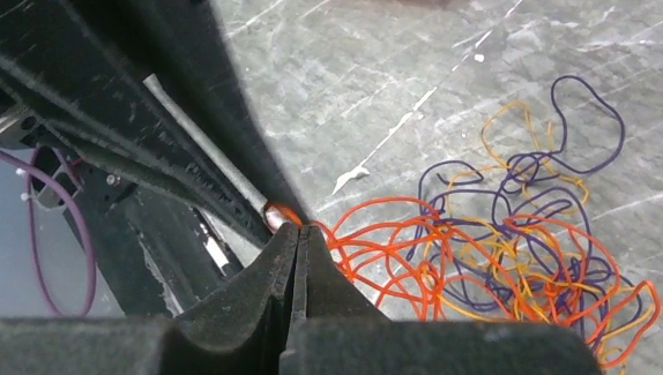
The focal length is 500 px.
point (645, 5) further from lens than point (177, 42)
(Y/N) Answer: Y
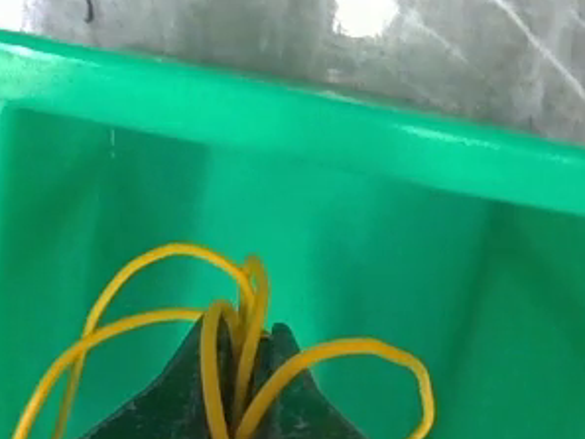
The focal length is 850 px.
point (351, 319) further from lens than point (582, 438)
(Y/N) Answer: Y
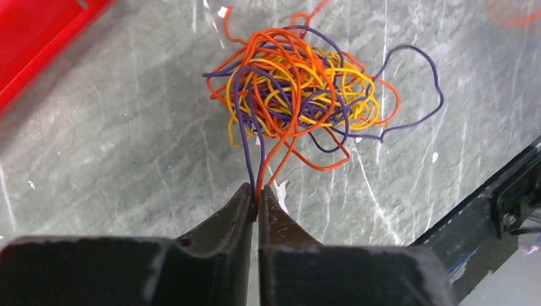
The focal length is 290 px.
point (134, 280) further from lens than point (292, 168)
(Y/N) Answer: N
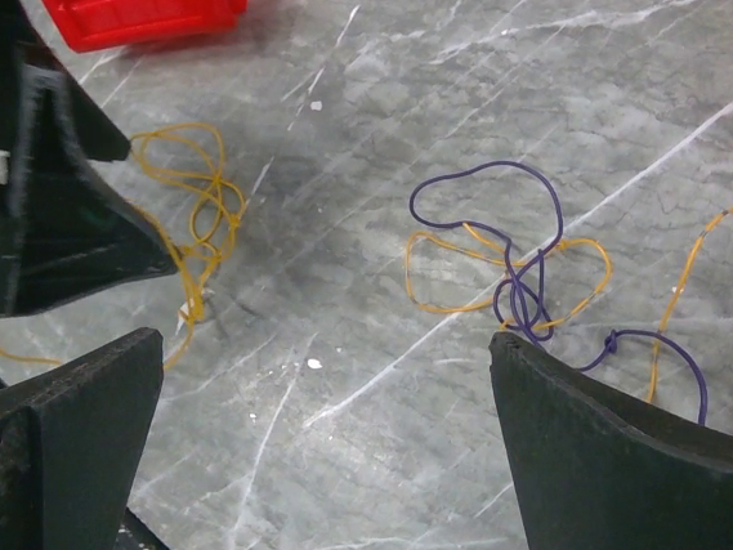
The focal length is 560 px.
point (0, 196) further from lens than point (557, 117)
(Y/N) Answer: N
